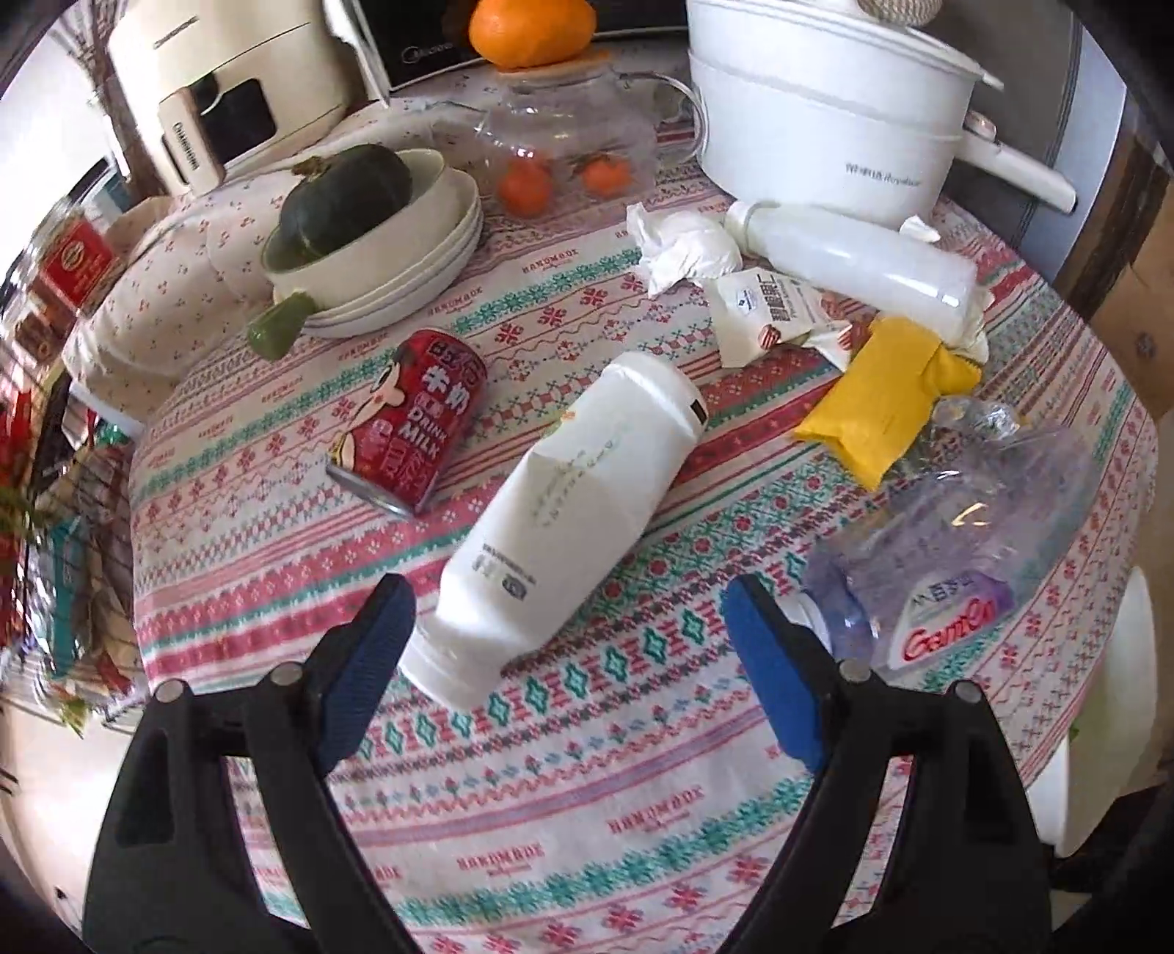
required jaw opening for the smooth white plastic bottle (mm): 54
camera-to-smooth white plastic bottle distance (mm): 171
